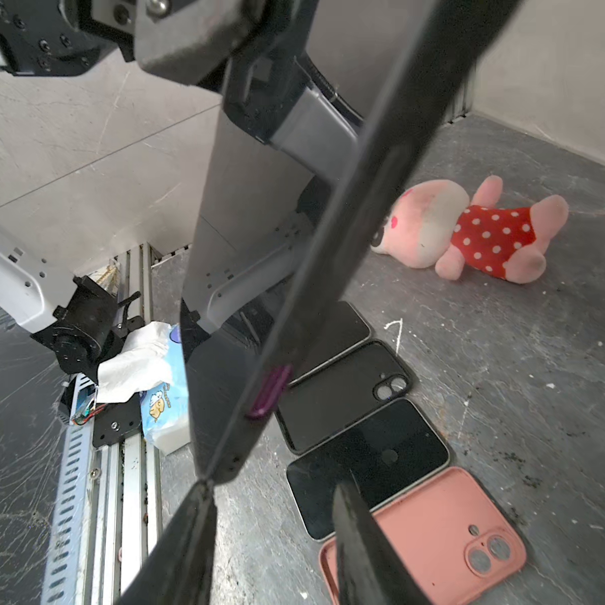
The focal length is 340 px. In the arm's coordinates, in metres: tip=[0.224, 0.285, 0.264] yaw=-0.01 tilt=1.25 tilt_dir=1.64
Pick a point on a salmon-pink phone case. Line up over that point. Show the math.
Salmon-pink phone case: pixel (460, 549)
Where the gripper would land: (278, 496)
Offset right in the picture ≈ 0.089 m
Offset up in the picture ≈ 0.029 m, after correcting for the viewing angle (in raw pixels, the point is below the landing spot)
Picture right, in the arm's axes = (cos(yaw), sin(yaw)) = (cos(-0.01), sin(-0.01)) = (1.000, -0.010)
Picture up, in the arm's axes = (-sin(yaw), cos(yaw)) = (0.010, 1.000)
Move = offset right × picture right + offset up × picture up = 0.089 × (1.000, -0.010) + 0.029 × (0.010, 1.000) = (0.089, 0.028) m
Goal = tip + move = (0.224, 0.285) + (0.089, 0.028) = (0.313, 0.313) m
Distance to move = √(0.089² + 0.028²) = 0.093 m
Already lined up (within 0.02 m)? 0.093 ≥ 0.02, so no
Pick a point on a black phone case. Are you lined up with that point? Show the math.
Black phone case: pixel (336, 398)
Where the gripper would land: (278, 496)
Offset right in the picture ≈ 0.004 m
Offset up in the picture ≈ 0.166 m
Picture right, in the arm's axes = (cos(yaw), sin(yaw)) = (cos(-0.01), sin(-0.01)) = (1.000, -0.010)
Picture up, in the arm's axes = (-sin(yaw), cos(yaw)) = (0.010, 1.000)
Move = offset right × picture right + offset up × picture up = 0.004 × (1.000, -0.010) + 0.166 × (0.010, 1.000) = (0.006, 0.166) m
Goal = tip + move = (0.224, 0.285) + (0.006, 0.166) = (0.230, 0.451) m
Distance to move = √(0.006² + 0.166²) = 0.166 m
Lined up (within 0.02 m)? 0.166 ≥ 0.02, so no
